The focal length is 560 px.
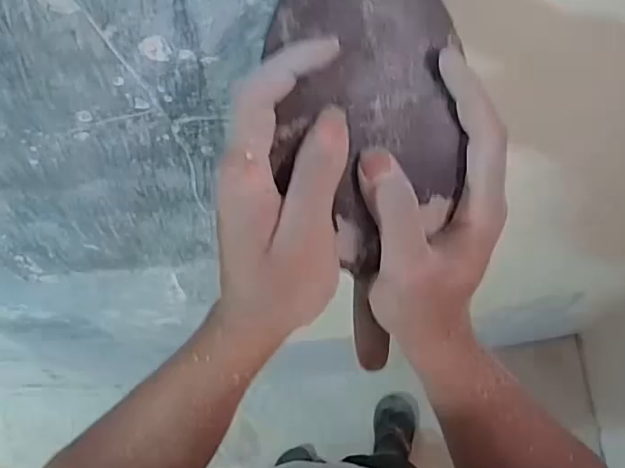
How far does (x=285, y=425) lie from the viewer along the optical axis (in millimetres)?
1354

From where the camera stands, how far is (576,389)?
4.968 feet

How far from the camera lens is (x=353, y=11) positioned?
0.820ft

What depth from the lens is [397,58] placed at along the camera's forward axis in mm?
258

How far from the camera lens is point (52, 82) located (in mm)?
310

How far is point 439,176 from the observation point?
11.04 inches

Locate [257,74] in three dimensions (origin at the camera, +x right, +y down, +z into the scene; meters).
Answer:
(-0.025, -0.072, 0.243)

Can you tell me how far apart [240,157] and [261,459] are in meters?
1.286

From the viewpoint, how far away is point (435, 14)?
251 mm

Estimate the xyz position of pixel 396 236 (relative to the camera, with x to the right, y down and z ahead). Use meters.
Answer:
(0.040, 0.001, 0.268)

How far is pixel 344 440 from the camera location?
1.387 metres

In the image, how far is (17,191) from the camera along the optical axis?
42.5 centimetres

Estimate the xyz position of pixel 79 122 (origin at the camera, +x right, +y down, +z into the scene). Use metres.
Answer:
(-0.159, -0.074, 0.351)
